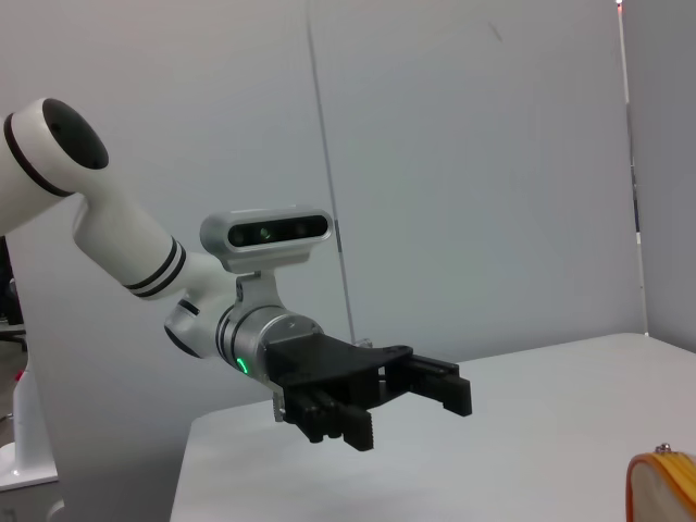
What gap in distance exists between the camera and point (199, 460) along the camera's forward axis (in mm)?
729

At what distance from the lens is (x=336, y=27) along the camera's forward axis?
0.82 metres

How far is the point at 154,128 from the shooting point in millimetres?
802

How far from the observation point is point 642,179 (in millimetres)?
911

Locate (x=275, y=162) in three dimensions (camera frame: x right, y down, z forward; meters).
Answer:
(-0.101, -0.127, 0.834)

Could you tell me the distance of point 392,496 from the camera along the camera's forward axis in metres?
0.60

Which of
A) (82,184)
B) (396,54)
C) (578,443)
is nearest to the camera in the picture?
(82,184)

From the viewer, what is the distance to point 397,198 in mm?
872

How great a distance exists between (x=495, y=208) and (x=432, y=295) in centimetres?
14.7

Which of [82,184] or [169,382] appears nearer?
[82,184]

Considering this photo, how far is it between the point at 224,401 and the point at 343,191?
0.32 metres

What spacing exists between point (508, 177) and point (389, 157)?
16.8 centimetres

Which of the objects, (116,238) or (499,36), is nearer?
(116,238)

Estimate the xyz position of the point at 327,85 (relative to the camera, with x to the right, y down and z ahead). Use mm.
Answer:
(-35, -223, 831)

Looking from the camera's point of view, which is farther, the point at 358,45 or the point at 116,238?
the point at 358,45

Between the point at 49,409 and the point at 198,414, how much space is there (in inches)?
7.12

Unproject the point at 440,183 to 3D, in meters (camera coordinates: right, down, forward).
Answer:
(0.114, -0.106, 0.881)

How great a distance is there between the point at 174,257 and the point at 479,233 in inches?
18.48

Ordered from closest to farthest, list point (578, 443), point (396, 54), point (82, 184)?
point (82, 184) → point (578, 443) → point (396, 54)

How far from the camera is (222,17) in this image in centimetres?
79.4

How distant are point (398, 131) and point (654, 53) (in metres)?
0.33

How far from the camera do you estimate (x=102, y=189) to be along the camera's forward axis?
508 mm

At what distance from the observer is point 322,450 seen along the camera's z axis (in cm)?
71.2
